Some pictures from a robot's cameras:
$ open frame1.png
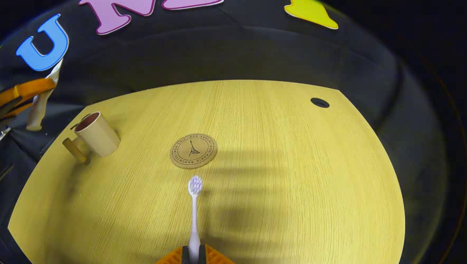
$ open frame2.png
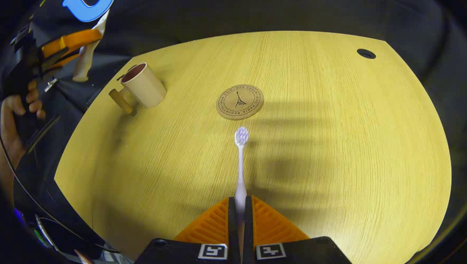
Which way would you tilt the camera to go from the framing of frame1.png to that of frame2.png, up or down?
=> Down.
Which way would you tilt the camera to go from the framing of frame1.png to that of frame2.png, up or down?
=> Down.
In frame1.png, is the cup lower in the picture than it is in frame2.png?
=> Yes.
